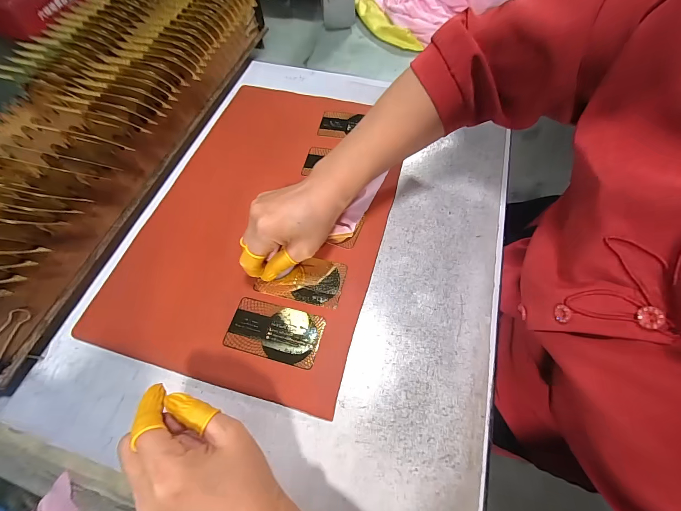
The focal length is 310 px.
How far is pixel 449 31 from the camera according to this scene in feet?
0.883

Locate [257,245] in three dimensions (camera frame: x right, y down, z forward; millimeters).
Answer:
(-71, -9, 270)

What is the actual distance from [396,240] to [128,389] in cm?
29.1

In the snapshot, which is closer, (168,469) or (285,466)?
(168,469)

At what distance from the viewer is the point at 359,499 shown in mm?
235

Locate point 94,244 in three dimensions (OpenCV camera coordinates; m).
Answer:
(-0.254, -0.011, 0.323)

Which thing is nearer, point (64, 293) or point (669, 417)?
point (669, 417)

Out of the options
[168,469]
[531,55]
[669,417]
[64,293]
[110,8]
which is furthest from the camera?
[110,8]

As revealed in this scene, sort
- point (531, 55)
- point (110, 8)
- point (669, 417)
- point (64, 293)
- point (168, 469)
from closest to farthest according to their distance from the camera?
1. point (669, 417)
2. point (168, 469)
3. point (531, 55)
4. point (64, 293)
5. point (110, 8)

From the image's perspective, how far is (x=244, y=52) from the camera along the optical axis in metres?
0.488

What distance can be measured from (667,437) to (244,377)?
0.270m

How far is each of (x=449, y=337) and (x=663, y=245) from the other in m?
0.165

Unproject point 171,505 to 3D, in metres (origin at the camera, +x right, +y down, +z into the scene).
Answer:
(-0.095, 0.141, 0.176)

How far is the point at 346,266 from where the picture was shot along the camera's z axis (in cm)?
31.8

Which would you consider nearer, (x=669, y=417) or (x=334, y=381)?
(x=669, y=417)

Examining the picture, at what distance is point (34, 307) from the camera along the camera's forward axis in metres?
0.282

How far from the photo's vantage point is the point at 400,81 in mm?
297

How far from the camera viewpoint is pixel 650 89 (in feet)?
0.570

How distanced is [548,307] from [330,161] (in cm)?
21.4

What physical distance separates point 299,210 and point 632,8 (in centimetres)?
24.5

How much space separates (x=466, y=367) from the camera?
0.906ft

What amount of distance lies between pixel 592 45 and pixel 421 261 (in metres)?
0.204

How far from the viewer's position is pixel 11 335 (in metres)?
0.270
